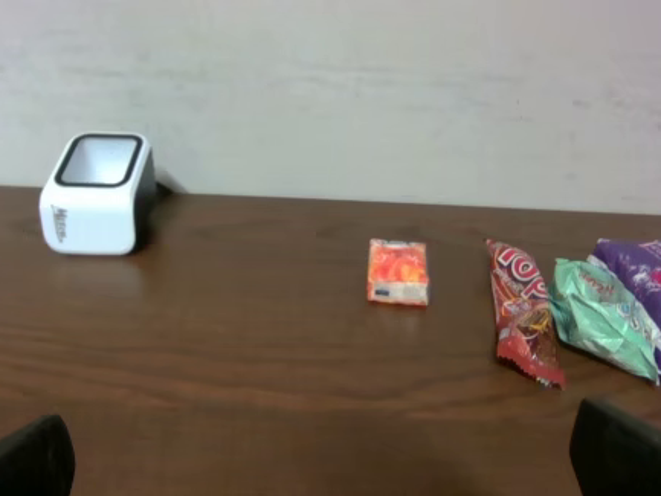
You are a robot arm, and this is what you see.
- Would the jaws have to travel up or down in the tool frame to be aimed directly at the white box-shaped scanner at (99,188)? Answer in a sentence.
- To aim directly at the white box-shaped scanner at (99,188), the end effector must shift, in its own frame, down.
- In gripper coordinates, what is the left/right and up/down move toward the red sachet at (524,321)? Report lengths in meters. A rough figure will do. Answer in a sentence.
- The in-plane displacement from the gripper axis to the red sachet at (524,321) amounts to 0.16 meters right and 0.12 meters down.
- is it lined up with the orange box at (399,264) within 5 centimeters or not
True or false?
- false
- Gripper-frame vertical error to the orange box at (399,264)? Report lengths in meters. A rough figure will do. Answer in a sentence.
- The gripper's vertical error to the orange box at (399,264), expressed in its own frame, is 0.10 meters down.
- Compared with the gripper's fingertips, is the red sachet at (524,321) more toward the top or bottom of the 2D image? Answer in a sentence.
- The red sachet at (524,321) is closer to the top edge than the gripper's fingertips.
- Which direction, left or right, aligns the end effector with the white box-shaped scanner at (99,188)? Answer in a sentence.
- The lateral correction needed for the white box-shaped scanner at (99,188) is to the left.
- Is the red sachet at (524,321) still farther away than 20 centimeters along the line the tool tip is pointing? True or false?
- true
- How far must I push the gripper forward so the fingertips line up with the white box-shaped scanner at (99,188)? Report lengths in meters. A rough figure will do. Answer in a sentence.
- The axial distance from the jaws to the white box-shaped scanner at (99,188) is 0.37 meters.
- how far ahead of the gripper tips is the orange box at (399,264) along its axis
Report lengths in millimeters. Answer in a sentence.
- Measured along the approach axis, the fingertips are short of the orange box at (399,264) by 327 millimeters.
